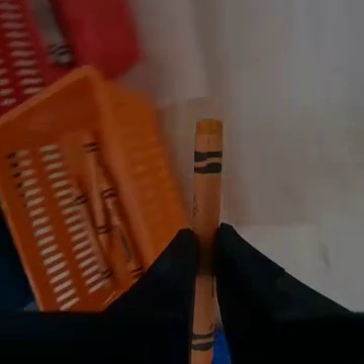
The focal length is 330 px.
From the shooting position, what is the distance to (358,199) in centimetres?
16.4

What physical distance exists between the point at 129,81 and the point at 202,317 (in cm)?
16.1

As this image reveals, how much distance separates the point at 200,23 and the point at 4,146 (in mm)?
147

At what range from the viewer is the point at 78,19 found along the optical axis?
221mm

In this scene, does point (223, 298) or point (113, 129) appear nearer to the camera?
point (223, 298)

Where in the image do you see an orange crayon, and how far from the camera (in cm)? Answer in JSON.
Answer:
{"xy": [207, 163], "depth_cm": 9.9}

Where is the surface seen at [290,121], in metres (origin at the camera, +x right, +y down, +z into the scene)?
(0.056, -0.031, 0.171)

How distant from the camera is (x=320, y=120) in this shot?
16.4cm

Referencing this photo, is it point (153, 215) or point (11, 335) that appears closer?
point (11, 335)

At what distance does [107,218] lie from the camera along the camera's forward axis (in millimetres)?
240

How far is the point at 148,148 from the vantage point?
0.184m

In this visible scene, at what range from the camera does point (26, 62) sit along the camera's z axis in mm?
237

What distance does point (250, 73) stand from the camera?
0.176 metres

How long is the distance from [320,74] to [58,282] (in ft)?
0.688

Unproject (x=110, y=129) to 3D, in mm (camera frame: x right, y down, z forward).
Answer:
(-34, -25, 156)

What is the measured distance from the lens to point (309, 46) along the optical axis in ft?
0.523

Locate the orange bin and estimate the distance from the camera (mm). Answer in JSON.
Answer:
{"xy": [64, 203], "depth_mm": 244}

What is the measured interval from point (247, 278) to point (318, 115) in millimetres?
118
